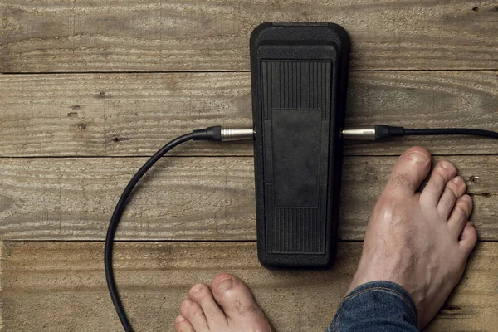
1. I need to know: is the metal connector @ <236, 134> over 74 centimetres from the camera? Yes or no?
yes
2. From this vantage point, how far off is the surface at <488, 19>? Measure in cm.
97.7 centimetres
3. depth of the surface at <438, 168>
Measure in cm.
97.9 centimetres
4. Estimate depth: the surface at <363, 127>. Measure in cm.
95.8 centimetres
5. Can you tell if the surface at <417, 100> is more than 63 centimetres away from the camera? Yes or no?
yes
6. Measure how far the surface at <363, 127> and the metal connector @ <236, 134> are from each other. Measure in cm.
13.2 centimetres
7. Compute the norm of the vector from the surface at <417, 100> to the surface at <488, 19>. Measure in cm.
11.4 centimetres
